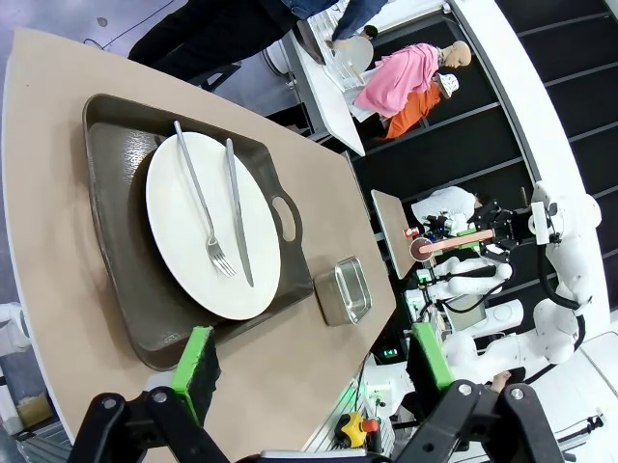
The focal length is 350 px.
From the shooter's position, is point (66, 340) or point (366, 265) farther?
point (366, 265)

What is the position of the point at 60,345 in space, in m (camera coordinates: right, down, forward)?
(-0.199, 0.088, 0.223)

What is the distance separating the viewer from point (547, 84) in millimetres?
3680

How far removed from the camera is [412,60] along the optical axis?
1909 millimetres

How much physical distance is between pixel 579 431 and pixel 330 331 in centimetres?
301.0

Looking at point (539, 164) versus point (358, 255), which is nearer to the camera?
point (358, 255)

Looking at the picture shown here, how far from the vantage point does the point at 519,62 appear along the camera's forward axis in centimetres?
383.6

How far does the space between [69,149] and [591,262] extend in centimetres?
90.0

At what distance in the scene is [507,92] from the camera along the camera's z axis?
3989 mm

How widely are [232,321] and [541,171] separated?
480.2cm

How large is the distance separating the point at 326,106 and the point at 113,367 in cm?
133.0

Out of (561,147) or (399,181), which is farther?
(399,181)

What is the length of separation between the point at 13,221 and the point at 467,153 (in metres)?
5.20

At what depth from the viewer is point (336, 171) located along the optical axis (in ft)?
3.63

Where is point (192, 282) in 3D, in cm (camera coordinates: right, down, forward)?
(-12.7, 5.0, 37.0)

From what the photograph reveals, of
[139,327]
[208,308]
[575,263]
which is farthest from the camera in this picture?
[575,263]

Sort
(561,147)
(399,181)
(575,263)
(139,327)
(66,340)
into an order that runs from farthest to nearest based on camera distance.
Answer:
(399,181)
(561,147)
(575,263)
(139,327)
(66,340)

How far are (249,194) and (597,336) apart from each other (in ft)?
17.02

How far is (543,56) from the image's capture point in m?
3.63

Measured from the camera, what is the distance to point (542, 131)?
12.570 feet

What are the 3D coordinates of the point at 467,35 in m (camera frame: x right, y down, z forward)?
(2.347, -2.964, 4.180)

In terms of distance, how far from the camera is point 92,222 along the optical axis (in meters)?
0.29

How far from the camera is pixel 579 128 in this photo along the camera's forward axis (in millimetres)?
3552
